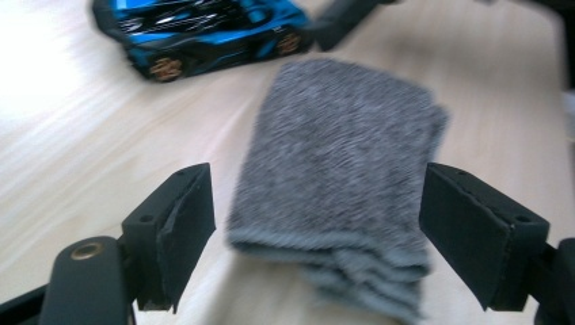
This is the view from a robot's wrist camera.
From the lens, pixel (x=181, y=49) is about 0.19 m away.
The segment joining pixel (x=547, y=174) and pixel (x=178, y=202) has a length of 0.25 m.
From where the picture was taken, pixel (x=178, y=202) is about 0.07 m away.
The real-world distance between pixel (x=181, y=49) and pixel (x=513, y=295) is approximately 0.20 m.
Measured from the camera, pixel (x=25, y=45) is 0.20 m away.
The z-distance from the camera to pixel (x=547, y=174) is 0.21 m.
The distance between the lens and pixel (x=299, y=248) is 0.14 m.
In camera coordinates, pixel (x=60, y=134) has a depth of 0.17 m.
